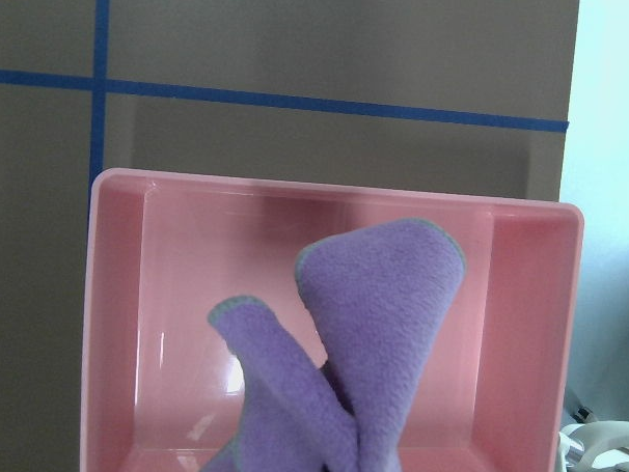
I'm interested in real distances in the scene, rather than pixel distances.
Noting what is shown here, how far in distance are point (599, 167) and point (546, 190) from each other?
104.5 centimetres

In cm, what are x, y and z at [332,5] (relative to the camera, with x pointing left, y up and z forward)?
(-1.5, 19.0, 39.4)

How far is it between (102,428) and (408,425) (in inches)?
10.22

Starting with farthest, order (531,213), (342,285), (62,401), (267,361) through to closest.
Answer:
(62,401)
(531,213)
(342,285)
(267,361)

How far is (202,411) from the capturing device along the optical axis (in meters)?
0.41

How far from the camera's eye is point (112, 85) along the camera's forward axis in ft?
1.23

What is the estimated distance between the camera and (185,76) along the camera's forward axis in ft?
1.26

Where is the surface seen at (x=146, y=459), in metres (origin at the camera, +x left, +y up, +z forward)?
(0.138, -0.184, 0.396)

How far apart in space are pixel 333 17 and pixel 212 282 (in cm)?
24.2

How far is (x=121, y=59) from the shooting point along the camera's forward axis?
0.38 metres

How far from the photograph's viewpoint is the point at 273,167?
40.0 centimetres

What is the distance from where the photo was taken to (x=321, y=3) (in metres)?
0.39

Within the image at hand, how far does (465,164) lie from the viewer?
42.4cm

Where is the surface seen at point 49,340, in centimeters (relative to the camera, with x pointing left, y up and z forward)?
(21.5, -8.5, 38.8)

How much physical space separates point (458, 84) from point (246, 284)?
251 millimetres

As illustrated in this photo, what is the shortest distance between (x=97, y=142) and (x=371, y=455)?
13.03 inches

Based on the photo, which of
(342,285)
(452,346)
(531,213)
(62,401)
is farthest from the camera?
(452,346)

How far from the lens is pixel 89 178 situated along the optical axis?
38.1 cm

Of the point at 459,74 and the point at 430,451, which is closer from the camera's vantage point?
the point at 459,74

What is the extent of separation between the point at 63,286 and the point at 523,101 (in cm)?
42.1

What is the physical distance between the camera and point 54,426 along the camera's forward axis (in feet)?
1.30

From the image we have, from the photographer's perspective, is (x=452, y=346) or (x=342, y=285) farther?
(x=452, y=346)

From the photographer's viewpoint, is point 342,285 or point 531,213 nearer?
point 342,285
